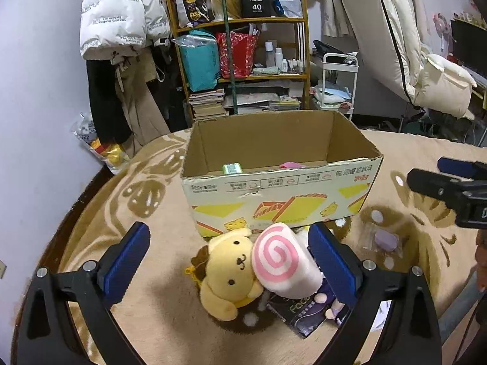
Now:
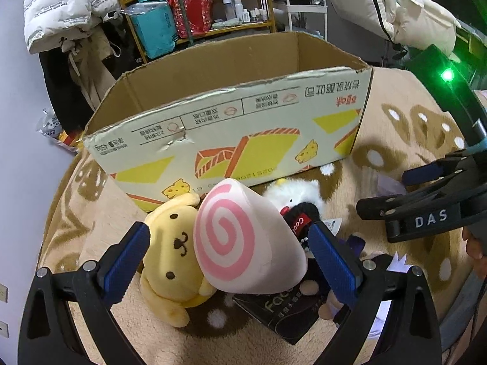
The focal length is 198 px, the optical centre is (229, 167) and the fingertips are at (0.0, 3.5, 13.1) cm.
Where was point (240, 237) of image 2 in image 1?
[289, 258]
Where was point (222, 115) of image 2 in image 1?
[285, 183]
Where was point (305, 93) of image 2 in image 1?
[336, 174]
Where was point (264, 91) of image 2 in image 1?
[312, 172]
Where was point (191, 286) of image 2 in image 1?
[244, 291]
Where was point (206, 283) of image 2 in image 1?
[255, 288]
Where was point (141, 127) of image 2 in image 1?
[233, 181]
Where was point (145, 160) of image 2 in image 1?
[223, 202]
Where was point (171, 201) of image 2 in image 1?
[232, 232]
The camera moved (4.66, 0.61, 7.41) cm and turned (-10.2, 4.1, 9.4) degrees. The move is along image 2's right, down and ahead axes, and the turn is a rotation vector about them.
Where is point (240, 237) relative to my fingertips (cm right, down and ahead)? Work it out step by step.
Same point in image 1: (289, 258)
Lens distortion: too large to triangulate
Estimated depth ≈ 10.0 cm
Right of the camera ≈ 0.6 cm
Down from the camera ≈ 3.7 cm
From the fingertips = (right, down, depth) − fingertips = (0.6, 3.7, 10.0) − (0.0, 3.5, 13.1) = (0.6, 0.2, -3.1) cm
Between the fingers? maybe
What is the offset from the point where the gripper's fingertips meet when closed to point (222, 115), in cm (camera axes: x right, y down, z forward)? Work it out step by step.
Same point in image 1: (285, 183)
Lens distortion: too large to triangulate
Estimated depth ≈ 12.6 cm
Right of the camera = (x − centre x) × depth / focal length = (222 − 229) × 12.6 / 198 = -0.4 cm
Down from the camera = (y − centre y) × depth / focal length = (115 − 167) × 12.6 / 198 = -3.3 cm
From the fingertips = (right, down, depth) − fingertips = (-0.4, -3.3, 12.6) − (0.0, 3.5, 13.1) = (-0.4, -6.8, -0.5) cm
Between the fingers? no
